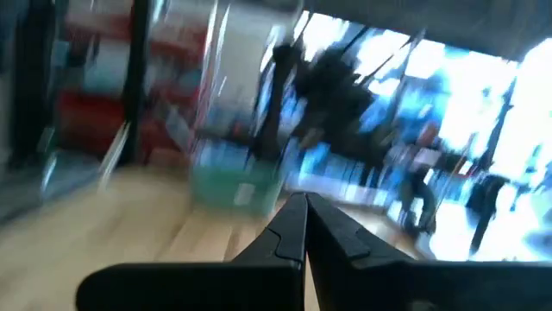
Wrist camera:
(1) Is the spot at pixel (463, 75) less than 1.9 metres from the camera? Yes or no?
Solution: no
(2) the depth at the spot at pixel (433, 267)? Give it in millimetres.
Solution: Approximately 34 millimetres.
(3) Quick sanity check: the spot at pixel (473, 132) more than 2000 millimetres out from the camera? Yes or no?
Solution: yes
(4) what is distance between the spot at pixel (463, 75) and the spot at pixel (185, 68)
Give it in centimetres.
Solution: About 257.2 centimetres.
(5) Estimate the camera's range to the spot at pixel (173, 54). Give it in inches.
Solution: It's roughly 86.8 inches from the lens.
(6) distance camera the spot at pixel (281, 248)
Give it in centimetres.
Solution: Depth: 6.3 centimetres.
